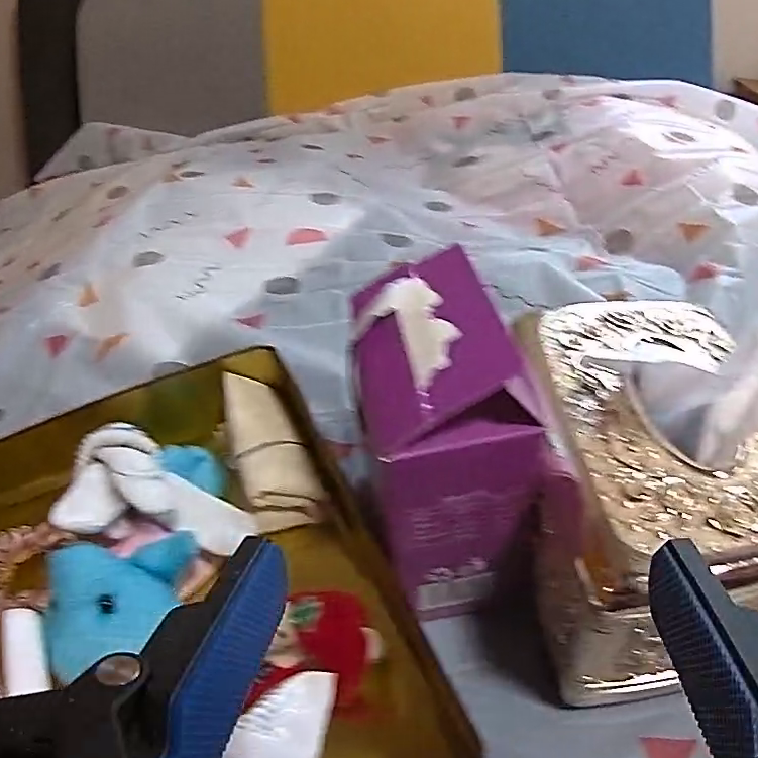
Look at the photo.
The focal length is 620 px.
If an object sitting exactly at the photo's centre swapped places with the blue plush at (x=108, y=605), which way would the blue plush move, left or right?
right
If the robot was trying to centre the blue plush, did its aim overshoot to the right?
yes
